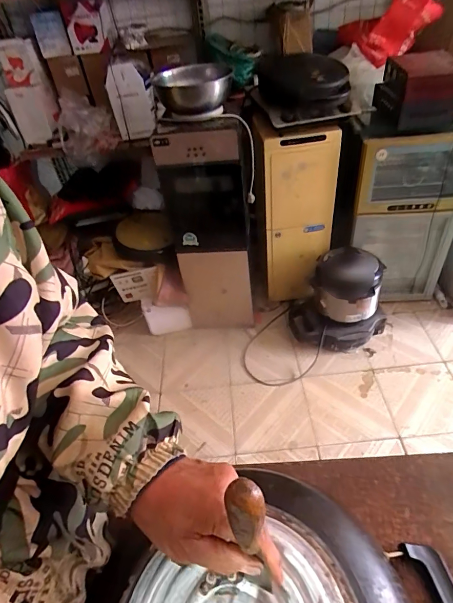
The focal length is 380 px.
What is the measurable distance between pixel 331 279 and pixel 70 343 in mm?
1292

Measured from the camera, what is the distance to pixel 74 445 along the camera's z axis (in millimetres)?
338

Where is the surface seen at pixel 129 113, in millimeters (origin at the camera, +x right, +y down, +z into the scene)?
(-409, -795, 1610)

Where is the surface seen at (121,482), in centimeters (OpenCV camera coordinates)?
(-8.8, 15.3, 32.0)

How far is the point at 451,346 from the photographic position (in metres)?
1.691

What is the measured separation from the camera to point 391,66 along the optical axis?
1.229 meters

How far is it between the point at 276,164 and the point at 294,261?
1.499 feet

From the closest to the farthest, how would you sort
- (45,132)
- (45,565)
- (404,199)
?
(45,565) → (404,199) → (45,132)

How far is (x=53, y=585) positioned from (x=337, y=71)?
1.339 m

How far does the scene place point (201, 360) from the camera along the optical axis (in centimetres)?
178.4

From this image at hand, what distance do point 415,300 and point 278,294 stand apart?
657 mm

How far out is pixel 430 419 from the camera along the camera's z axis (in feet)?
4.977

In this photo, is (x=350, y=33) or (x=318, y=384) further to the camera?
(x=318, y=384)

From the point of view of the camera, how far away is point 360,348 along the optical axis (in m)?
1.700

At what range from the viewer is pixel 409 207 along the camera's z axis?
58.96 inches

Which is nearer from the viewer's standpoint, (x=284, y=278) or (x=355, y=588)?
(x=355, y=588)

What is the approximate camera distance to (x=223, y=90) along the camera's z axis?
1172 mm

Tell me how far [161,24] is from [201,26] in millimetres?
162

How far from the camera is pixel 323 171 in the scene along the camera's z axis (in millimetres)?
1447

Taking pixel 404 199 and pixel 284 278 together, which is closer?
pixel 404 199

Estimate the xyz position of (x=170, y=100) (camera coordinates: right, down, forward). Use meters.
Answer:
(-0.180, -0.649, 1.228)

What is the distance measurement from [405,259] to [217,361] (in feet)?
3.360

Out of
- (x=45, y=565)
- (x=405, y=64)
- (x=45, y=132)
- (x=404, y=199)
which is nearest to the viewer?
(x=45, y=565)
